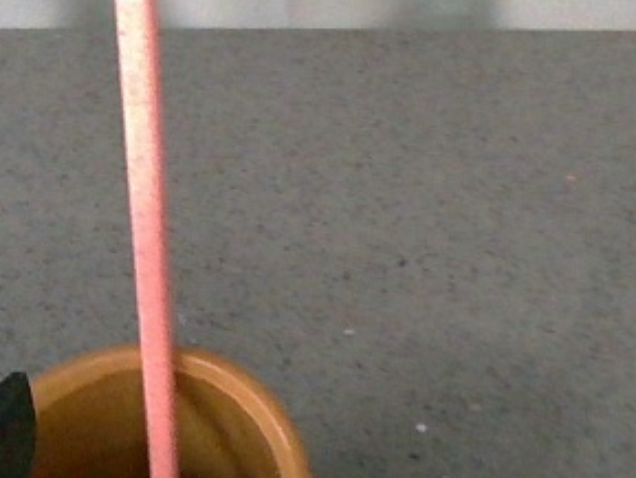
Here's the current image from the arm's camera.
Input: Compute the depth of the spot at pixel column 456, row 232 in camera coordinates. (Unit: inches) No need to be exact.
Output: 16
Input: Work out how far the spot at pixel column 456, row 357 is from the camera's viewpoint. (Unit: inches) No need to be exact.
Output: 14
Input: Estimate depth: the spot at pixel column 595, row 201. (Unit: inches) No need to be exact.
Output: 16
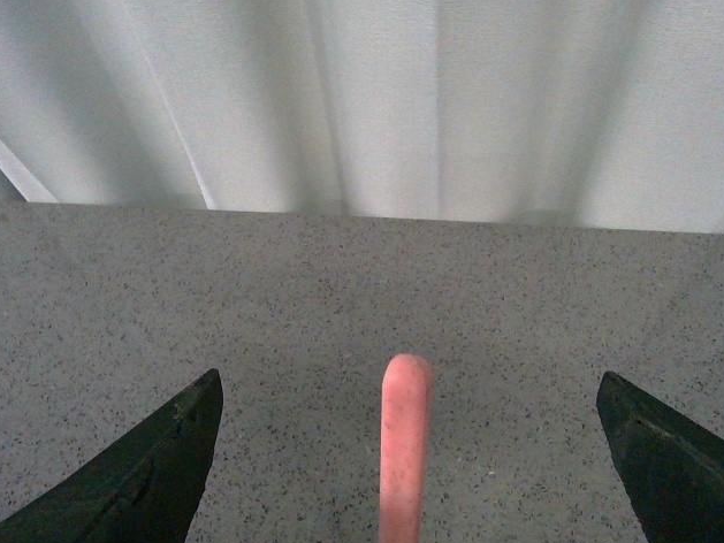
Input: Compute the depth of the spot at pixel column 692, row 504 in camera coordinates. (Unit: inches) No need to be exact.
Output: 3
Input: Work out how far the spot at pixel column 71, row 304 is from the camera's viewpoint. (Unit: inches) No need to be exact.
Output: 15
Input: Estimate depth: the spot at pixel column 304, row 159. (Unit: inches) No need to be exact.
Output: 16
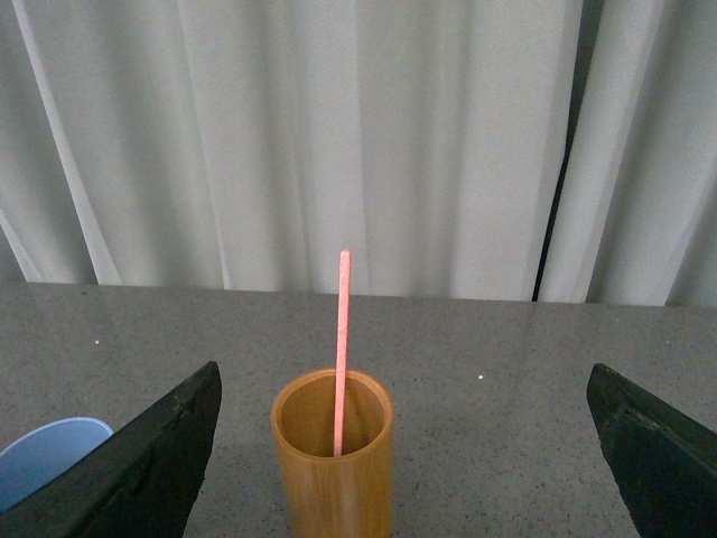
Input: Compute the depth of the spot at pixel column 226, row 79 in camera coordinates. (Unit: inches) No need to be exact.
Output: 20
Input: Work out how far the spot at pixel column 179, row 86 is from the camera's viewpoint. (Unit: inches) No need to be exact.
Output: 22
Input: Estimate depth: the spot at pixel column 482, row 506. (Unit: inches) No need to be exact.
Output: 15
